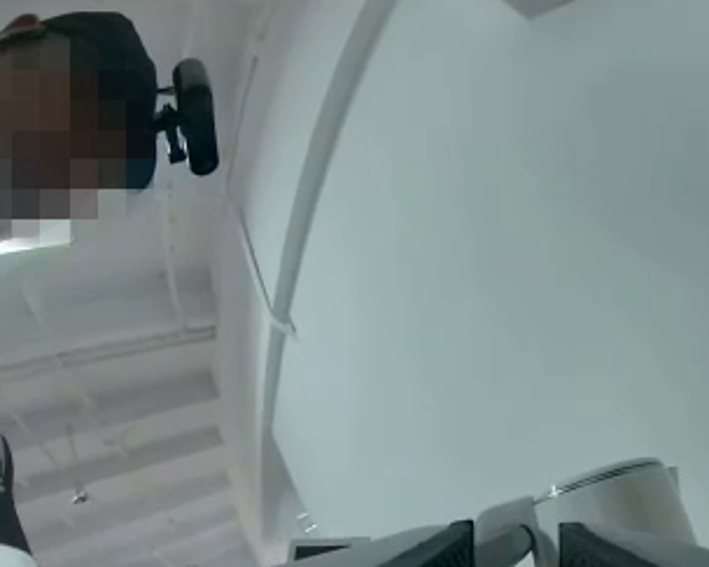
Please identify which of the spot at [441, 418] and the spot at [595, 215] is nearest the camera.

the spot at [595, 215]

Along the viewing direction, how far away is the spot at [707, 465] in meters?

0.226 metres

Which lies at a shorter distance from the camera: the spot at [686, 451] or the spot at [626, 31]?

the spot at [686, 451]

